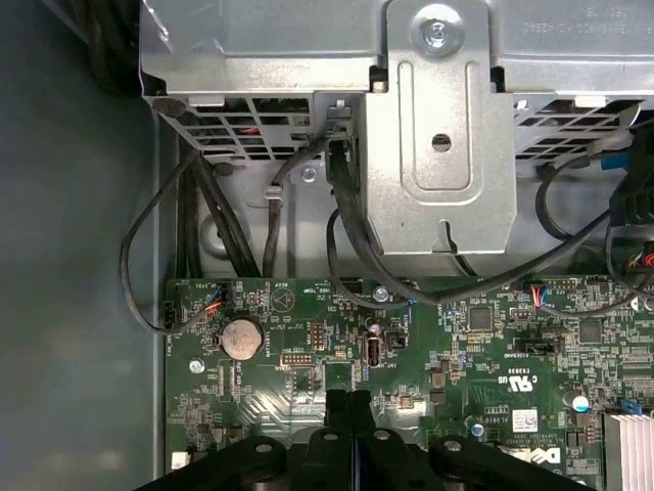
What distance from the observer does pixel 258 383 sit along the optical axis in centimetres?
20.6

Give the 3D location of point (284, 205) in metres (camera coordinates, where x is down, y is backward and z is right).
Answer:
(-0.025, -0.225, -0.022)

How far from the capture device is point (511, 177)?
12.9 centimetres

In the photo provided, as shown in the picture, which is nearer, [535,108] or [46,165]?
[46,165]

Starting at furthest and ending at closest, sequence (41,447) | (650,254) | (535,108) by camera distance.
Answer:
(650,254), (535,108), (41,447)

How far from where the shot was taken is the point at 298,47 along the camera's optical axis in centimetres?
13.1

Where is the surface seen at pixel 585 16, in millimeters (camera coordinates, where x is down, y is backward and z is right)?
(-77, -132, 86)

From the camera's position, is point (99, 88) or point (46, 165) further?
point (99, 88)

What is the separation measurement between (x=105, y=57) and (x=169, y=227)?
0.309ft

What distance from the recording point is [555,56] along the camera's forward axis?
0.133 meters

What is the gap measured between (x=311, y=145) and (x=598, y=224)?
14.1 cm

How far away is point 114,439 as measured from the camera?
161mm

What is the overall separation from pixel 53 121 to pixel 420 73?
0.117 m

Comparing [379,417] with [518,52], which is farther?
[379,417]

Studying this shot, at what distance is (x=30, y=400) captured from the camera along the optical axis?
0.114 metres

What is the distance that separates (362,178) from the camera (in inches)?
5.40

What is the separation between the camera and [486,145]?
0.425 ft

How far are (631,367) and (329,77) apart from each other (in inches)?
8.34

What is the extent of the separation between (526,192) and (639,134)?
0.066m

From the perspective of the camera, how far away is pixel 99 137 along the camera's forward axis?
15.1 centimetres

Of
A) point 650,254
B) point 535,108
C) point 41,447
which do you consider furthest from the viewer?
point 650,254

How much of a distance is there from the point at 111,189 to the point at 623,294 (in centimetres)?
25.2

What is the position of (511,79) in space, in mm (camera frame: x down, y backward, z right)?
(-57, -133, 62)
